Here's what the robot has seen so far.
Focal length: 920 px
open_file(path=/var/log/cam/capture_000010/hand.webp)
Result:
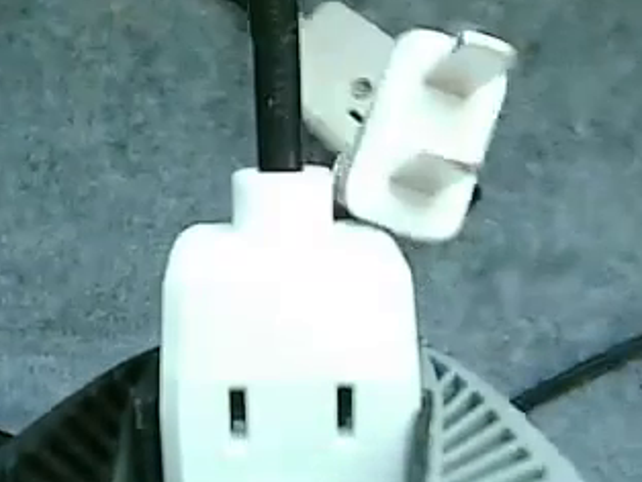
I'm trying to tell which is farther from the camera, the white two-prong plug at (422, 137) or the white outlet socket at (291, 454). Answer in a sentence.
Seen from the camera, of the white two-prong plug at (422, 137) and the white outlet socket at (291, 454) the further one is the white two-prong plug.
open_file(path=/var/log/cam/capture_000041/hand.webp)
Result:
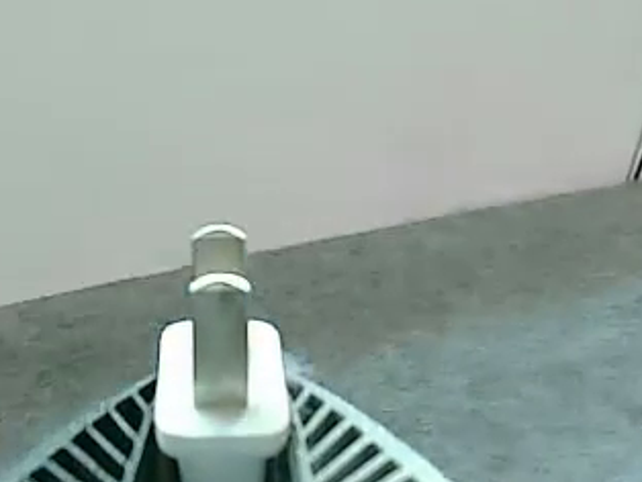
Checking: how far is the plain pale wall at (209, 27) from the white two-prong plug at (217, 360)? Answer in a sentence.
A string stretched from the plain pale wall at (209, 27) to the white two-prong plug at (217, 360) would measure 35.2 centimetres.
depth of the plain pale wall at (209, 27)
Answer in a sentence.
The range from the camera to the plain pale wall at (209, 27) is 44.3 centimetres.
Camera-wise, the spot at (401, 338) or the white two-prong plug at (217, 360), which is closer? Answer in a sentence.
From the camera's viewpoint, the closer of the spot at (401, 338) and the white two-prong plug at (217, 360) is the white two-prong plug at (217, 360).
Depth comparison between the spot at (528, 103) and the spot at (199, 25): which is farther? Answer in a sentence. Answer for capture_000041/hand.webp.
For the spot at (528, 103) versus the spot at (199, 25), the deeper object is the spot at (528, 103).
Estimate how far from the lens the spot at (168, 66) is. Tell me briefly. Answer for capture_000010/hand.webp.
The depth at the spot at (168, 66) is 26.1 centimetres.
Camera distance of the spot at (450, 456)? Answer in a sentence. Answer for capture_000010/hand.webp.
The photo places the spot at (450, 456) at a depth of 10.6 centimetres.
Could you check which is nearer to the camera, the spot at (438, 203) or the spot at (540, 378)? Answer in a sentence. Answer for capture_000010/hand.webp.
Weighing the spot at (438, 203) against the spot at (540, 378) for camera distance, the nearer is the spot at (438, 203).
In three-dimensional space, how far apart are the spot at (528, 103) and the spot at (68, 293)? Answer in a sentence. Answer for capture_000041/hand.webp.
The 3D distance between the spot at (528, 103) and the spot at (68, 293) comes to 30.1 centimetres.
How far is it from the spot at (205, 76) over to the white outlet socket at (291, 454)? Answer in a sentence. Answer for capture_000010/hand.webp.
The spot at (205, 76) and the white outlet socket at (291, 454) sit about 16.7 centimetres from each other.
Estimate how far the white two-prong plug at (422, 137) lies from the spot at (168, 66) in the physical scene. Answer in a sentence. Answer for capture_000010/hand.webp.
Going straight from the spot at (168, 66) to the white two-prong plug at (422, 137) covers 9.0 centimetres.
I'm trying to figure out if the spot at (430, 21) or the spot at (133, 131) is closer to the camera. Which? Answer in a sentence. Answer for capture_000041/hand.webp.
The spot at (430, 21) and the spot at (133, 131) differ in depth, and the closer of them is the spot at (133, 131).
